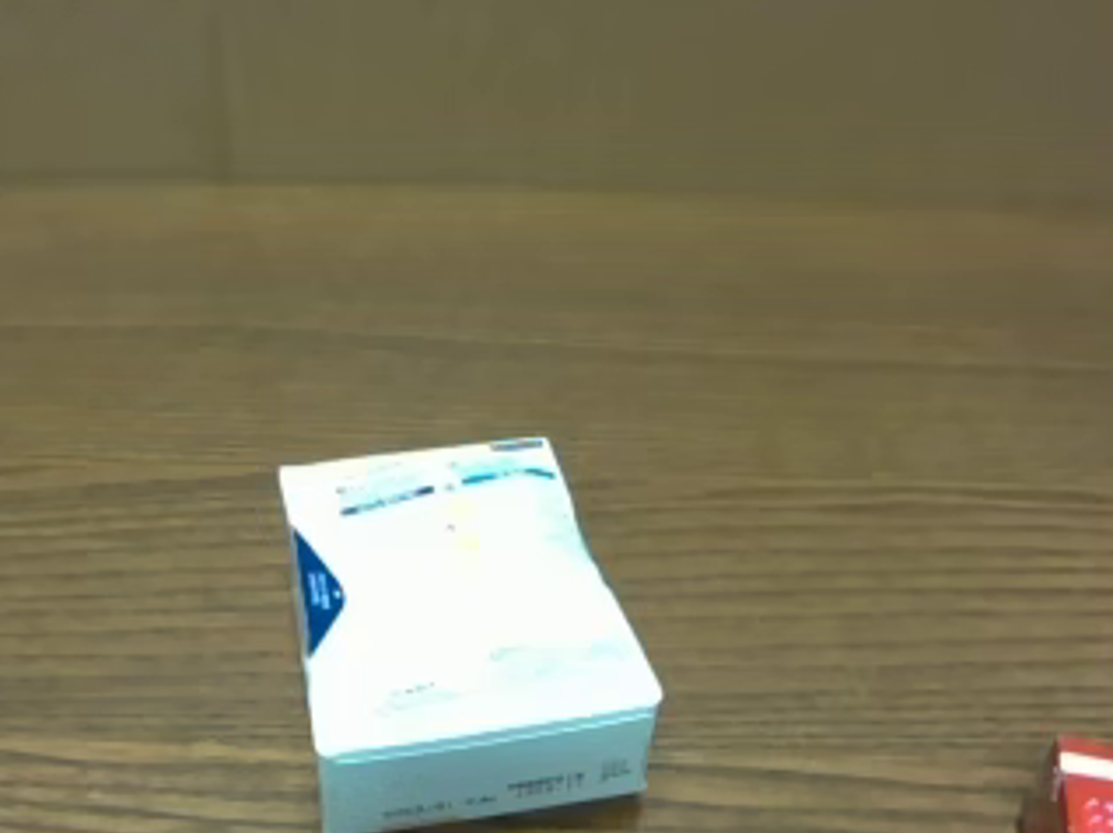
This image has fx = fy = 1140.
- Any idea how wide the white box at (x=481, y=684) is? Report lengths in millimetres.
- I'd put it at 77 mm.
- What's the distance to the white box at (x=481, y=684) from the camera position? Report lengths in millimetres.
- Roughly 261 mm.
